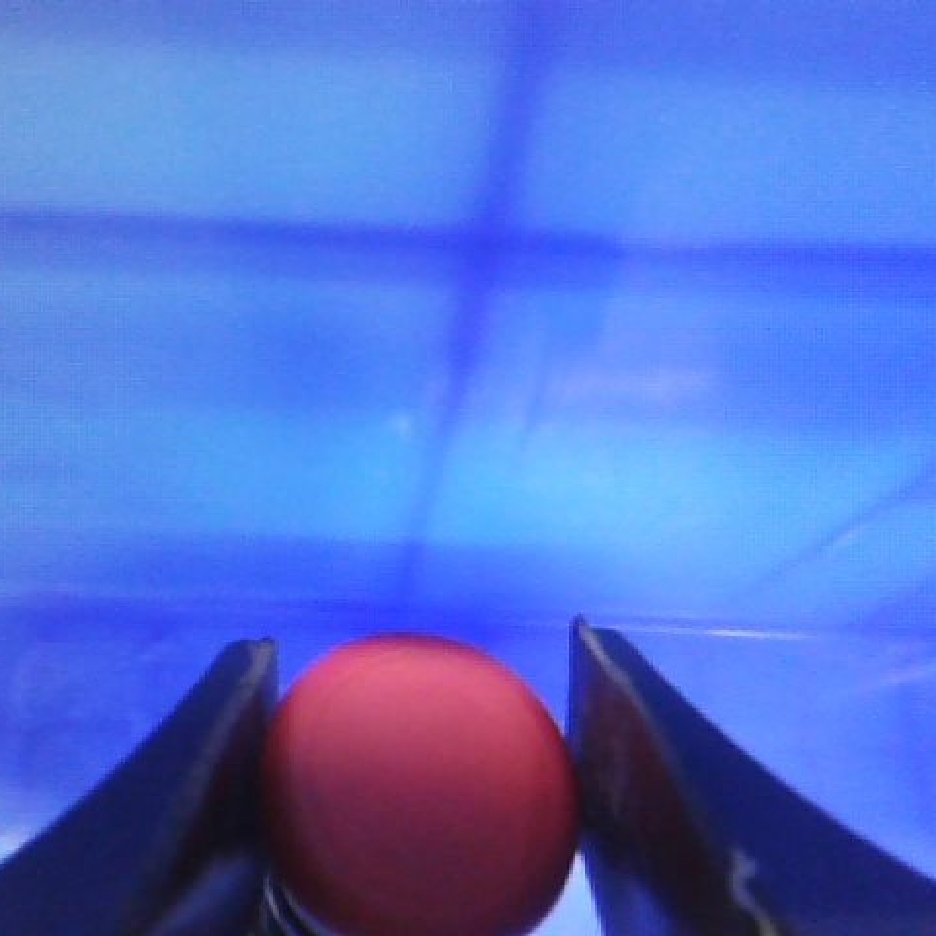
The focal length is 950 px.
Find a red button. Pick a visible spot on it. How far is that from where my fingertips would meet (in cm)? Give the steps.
Where the fingertips would meet: pixel (424, 707), depth ≈ 11.7 cm
Red button: pixel (422, 780), depth ≈ 8.4 cm
Forward = object depth − fingertip depth = 8.4 − 11.7 = -3.3 cm
Right of the fingertips ≈ 0.0 cm
Down from the fingertips ≈ -0.3 cm
Total distance = √(forward² + right² + down²) = √((-3.3)² + 0.0² + (-0.3)²) = 3.3 cm
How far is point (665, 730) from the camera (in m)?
0.089
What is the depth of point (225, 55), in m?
0.060
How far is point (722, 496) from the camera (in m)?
0.125
